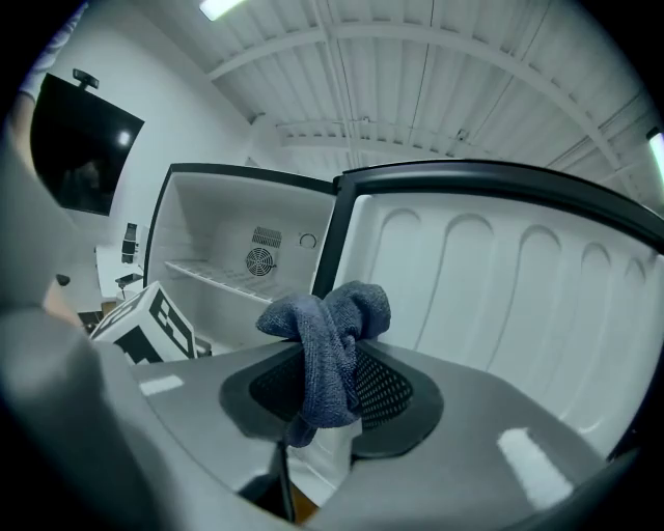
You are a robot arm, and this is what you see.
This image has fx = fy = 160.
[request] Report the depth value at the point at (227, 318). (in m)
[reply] approximately 0.428 m
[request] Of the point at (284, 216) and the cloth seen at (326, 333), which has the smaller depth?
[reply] the cloth seen at (326, 333)
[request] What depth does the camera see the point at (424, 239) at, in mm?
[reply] approximately 126 mm
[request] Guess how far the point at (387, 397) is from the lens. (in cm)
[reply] approximately 6.3 cm
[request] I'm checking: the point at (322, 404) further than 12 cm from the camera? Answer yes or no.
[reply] no
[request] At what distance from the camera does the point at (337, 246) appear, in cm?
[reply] approximately 17.0 cm
